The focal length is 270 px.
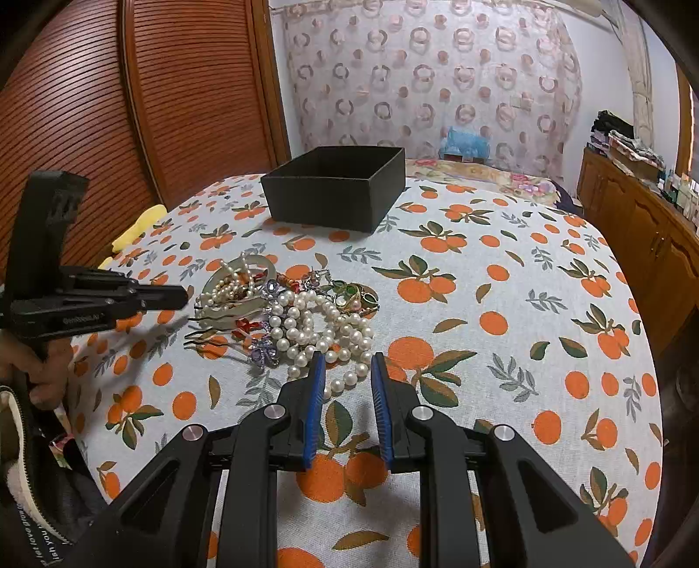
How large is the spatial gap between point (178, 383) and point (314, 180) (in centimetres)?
21.0

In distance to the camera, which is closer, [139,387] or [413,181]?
[139,387]

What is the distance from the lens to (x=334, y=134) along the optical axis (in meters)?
1.996

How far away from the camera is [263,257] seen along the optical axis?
0.795ft

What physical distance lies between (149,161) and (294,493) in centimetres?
103.9

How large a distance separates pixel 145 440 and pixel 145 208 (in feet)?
3.159

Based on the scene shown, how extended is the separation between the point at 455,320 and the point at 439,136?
2.076 meters

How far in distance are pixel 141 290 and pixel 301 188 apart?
176 millimetres

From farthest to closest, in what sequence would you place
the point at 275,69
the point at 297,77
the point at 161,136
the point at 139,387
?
the point at 297,77, the point at 275,69, the point at 161,136, the point at 139,387

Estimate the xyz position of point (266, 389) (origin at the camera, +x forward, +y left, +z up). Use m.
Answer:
(0.149, 0.049, -0.057)

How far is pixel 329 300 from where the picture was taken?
0.194 meters

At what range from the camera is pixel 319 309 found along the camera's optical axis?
0.619ft

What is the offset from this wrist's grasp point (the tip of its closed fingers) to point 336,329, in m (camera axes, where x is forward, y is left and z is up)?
(0.041, 0.009, 0.014)

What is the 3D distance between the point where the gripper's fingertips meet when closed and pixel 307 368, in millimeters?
38

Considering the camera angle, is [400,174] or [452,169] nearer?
[400,174]

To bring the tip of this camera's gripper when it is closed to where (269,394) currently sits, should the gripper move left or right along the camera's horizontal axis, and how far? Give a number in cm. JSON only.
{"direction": "left", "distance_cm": 4.7}

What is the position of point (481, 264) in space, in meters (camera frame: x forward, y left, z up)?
(0.210, -0.114, 0.026)

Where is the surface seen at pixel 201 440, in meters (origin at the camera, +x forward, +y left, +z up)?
(0.061, 0.042, -0.042)

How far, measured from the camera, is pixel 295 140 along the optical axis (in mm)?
2109

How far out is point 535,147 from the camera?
139.3cm

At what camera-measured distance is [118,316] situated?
0.413 feet

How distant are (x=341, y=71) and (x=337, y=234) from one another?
2.141m

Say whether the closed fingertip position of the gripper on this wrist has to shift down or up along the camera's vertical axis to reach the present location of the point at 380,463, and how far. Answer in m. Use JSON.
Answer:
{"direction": "down", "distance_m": 0.046}

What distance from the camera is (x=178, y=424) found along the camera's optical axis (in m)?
0.132

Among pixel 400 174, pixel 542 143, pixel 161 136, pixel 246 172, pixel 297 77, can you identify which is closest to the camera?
pixel 400 174

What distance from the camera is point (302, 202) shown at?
26.6 cm

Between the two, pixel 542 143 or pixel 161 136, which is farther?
pixel 542 143
